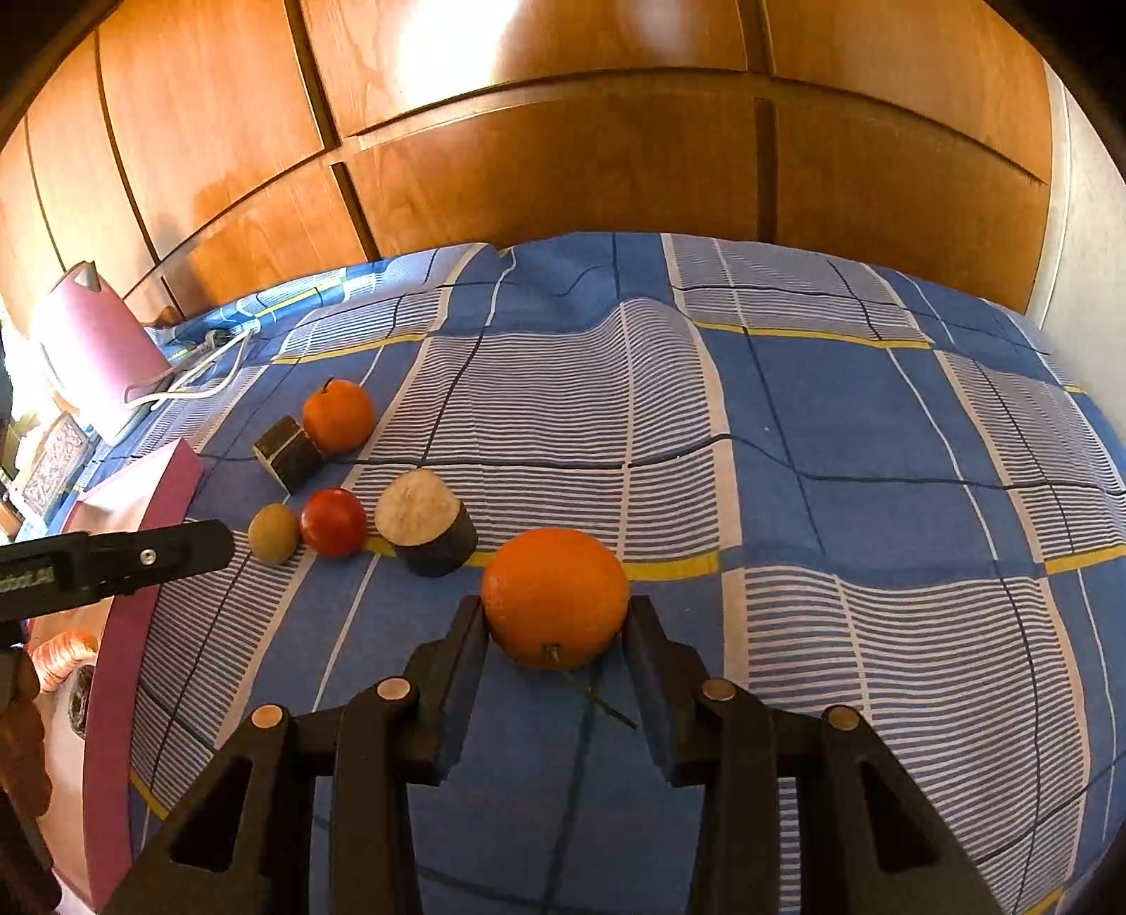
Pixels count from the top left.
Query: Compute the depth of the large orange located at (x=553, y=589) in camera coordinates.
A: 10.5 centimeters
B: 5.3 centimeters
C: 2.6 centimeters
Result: A
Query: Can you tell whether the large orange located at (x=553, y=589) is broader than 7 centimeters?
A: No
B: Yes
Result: A
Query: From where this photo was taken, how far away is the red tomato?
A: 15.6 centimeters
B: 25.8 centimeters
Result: A
